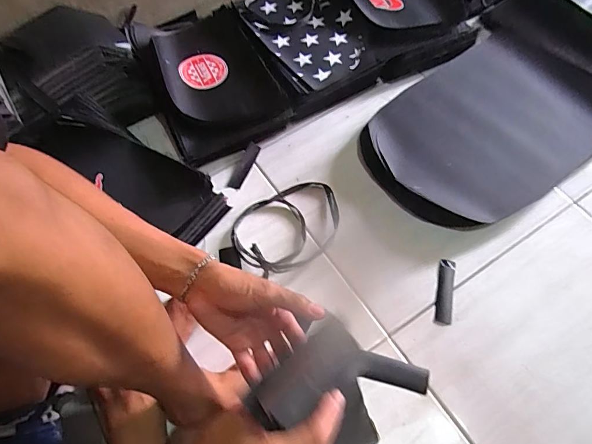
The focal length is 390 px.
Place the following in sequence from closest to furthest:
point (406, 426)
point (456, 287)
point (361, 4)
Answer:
point (406, 426)
point (456, 287)
point (361, 4)

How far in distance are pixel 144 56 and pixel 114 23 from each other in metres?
0.15

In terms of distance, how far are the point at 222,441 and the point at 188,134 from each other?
518 mm

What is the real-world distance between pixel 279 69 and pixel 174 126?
0.22 metres

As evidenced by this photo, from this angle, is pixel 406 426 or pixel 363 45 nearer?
pixel 406 426

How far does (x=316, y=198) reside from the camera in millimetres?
669

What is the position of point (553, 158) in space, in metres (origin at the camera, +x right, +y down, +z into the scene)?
(0.447, -0.110, 0.688)

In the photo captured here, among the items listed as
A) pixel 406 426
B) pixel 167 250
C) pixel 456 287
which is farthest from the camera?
pixel 456 287

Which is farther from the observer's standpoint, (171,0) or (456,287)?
(171,0)

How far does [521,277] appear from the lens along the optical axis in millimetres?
601

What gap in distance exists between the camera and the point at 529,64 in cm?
76.6

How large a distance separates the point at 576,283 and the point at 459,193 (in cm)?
21.3

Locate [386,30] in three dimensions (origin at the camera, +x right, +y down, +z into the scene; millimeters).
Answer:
(180, -380, 781)

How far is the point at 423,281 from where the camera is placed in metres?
0.60

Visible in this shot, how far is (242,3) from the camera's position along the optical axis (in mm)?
826

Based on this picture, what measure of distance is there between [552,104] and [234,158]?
59.6 cm

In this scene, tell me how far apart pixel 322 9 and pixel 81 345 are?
800 mm

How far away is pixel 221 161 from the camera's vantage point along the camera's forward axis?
0.71 m

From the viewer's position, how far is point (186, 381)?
1.198ft

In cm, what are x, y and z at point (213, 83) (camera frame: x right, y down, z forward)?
(-15.8, -26.4, 74.0)

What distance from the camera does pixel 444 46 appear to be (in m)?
0.78

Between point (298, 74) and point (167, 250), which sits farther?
point (298, 74)

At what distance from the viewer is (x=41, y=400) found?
1.212ft
